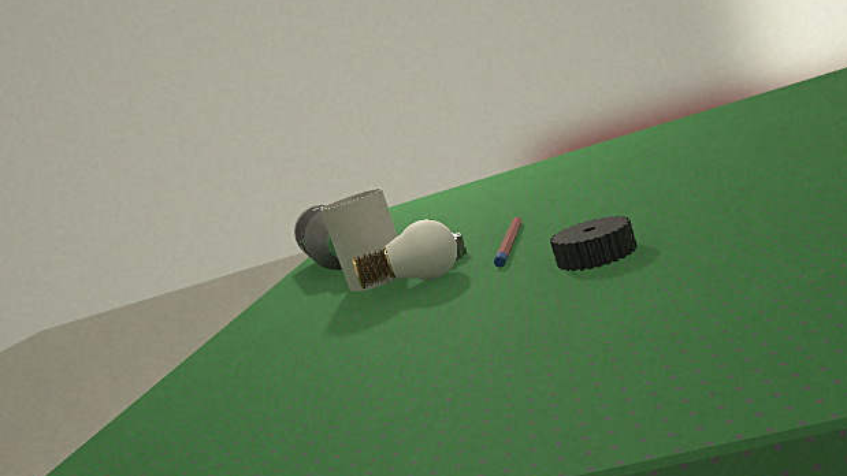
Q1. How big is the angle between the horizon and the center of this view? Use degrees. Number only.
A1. 10

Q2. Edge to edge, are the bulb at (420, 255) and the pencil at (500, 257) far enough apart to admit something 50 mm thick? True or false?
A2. False.

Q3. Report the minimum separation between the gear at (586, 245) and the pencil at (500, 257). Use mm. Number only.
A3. 43

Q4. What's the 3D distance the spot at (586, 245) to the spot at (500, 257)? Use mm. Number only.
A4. 81

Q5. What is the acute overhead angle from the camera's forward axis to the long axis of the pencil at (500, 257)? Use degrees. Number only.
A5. 18

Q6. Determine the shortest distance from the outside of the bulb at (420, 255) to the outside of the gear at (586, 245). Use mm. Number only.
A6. 80

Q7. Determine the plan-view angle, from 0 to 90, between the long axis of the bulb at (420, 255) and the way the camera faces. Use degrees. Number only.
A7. 89

